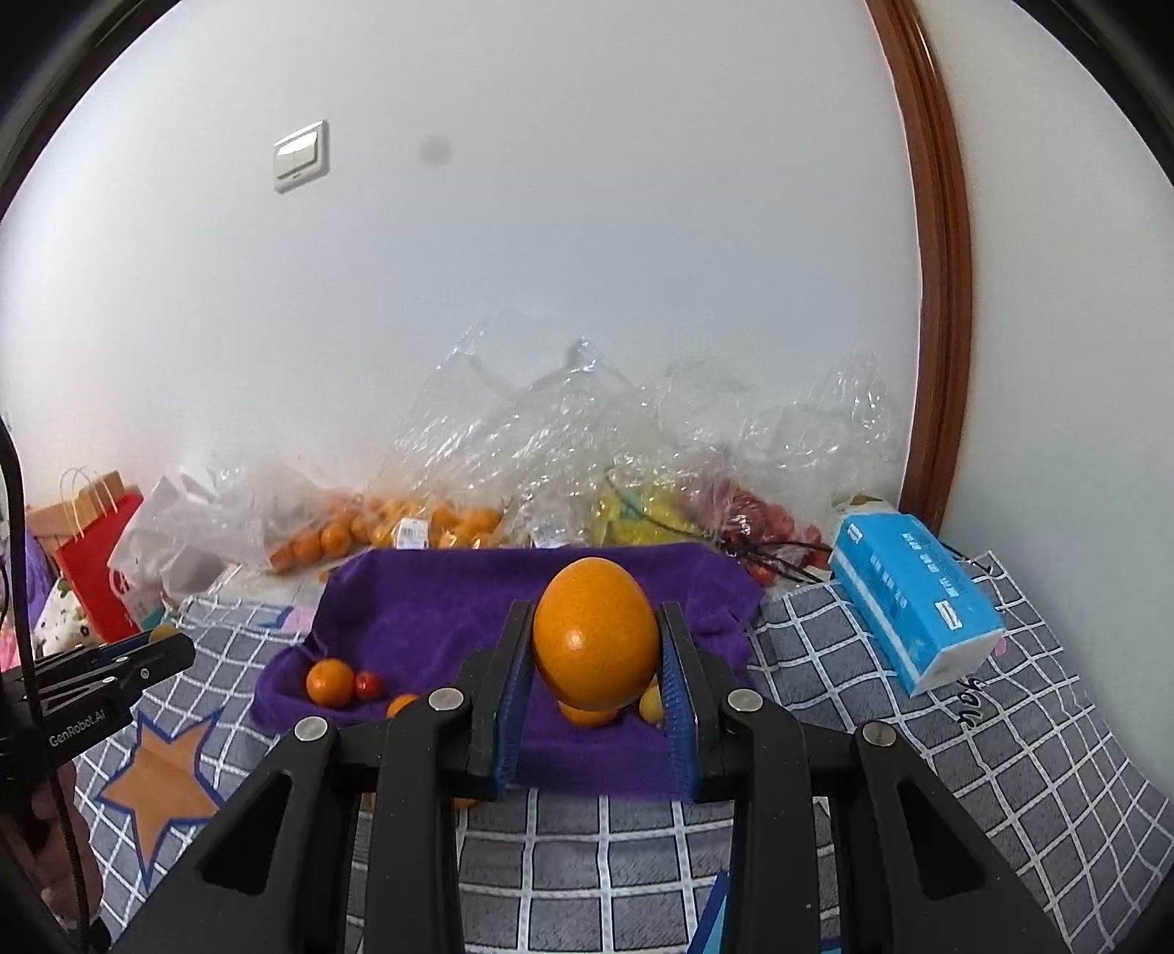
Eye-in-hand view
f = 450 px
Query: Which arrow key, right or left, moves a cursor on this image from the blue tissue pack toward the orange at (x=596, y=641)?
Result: left
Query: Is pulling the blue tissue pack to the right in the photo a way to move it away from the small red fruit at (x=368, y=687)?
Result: yes
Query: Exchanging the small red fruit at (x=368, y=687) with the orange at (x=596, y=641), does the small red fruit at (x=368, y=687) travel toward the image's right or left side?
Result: right
